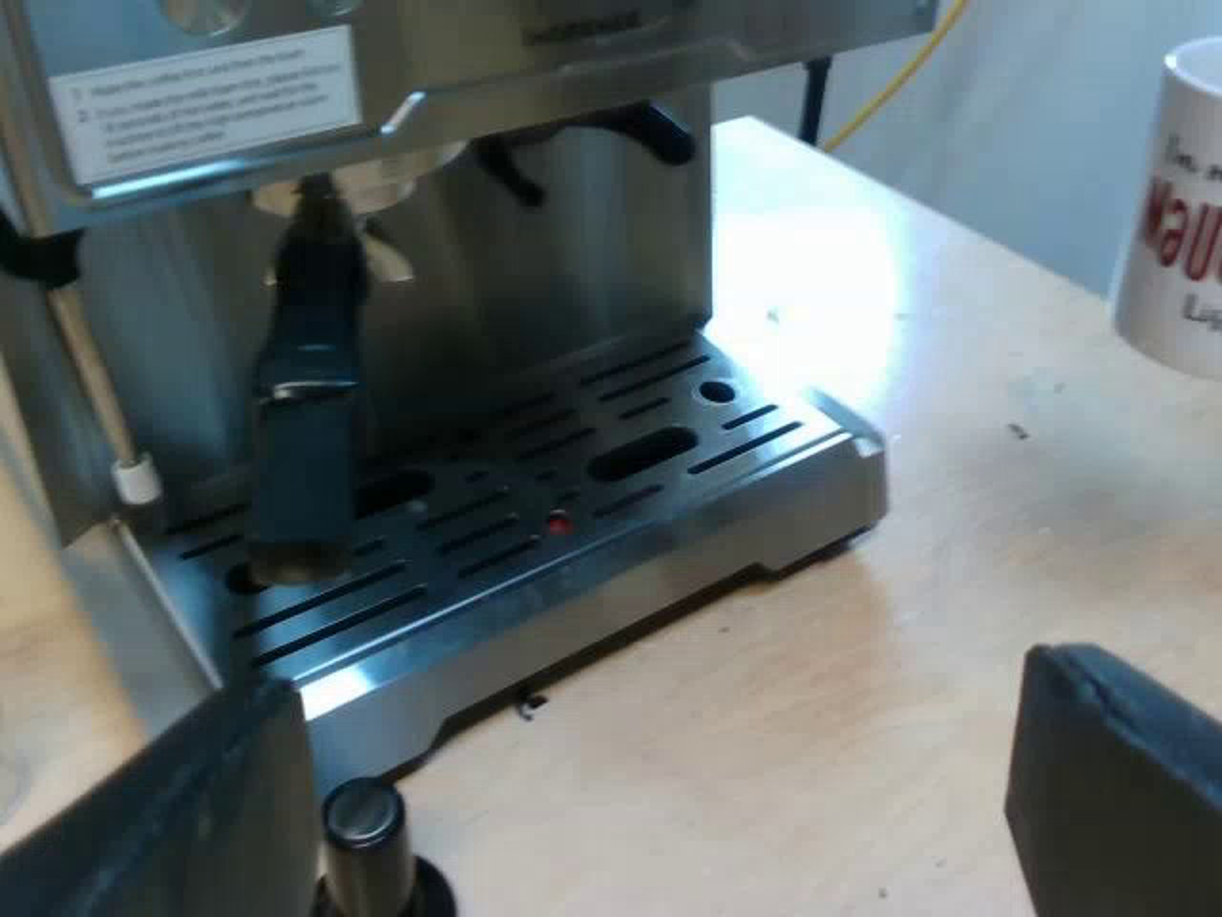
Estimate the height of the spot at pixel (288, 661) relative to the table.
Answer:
5.7 cm
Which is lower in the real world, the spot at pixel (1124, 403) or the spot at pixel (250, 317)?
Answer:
the spot at pixel (1124, 403)
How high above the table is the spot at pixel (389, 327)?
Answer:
10.2 cm
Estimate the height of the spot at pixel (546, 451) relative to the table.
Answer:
5.6 cm
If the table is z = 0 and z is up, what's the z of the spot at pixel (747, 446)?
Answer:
5.7 cm
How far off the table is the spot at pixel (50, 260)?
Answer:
17.1 cm
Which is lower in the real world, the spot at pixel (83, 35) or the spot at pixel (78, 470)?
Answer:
the spot at pixel (78, 470)
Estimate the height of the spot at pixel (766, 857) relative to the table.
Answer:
0.0 cm
